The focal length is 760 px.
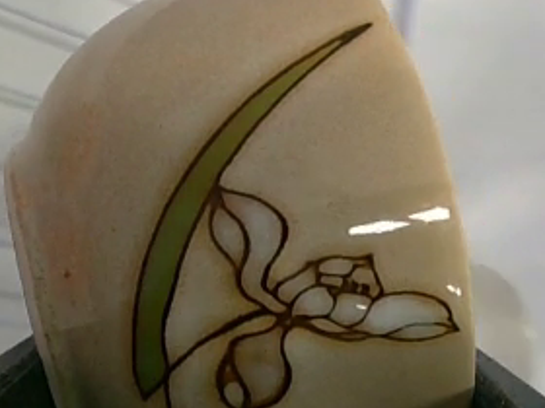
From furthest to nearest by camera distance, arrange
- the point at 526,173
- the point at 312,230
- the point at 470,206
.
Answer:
the point at 526,173, the point at 470,206, the point at 312,230

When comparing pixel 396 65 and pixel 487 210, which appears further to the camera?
pixel 487 210

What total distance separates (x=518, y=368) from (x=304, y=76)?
1.532ft

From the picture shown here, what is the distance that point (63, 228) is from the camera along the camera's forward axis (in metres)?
0.117

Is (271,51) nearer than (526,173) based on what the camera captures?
Yes

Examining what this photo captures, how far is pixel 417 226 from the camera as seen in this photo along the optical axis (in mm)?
109

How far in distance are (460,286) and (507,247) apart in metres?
0.435

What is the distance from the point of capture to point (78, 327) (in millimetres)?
116

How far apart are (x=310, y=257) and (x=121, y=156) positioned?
0.032 m

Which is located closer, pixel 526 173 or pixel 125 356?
pixel 125 356

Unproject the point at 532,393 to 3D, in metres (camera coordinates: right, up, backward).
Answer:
(0.037, -0.027, -0.107)

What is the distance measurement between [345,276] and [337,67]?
1.22 inches

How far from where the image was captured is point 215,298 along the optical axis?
0.110 meters

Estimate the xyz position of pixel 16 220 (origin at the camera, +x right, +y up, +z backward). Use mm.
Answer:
(-40, -3, -121)

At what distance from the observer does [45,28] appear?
0.334m

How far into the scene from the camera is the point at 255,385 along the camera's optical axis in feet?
0.359

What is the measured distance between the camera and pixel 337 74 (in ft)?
0.371

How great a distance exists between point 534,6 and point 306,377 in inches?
20.43

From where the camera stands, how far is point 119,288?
11.3 centimetres

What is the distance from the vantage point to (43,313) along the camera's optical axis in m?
0.119

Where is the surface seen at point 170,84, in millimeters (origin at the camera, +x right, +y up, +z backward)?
(-15, 18, -116)

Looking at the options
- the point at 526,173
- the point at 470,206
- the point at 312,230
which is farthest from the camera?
the point at 526,173
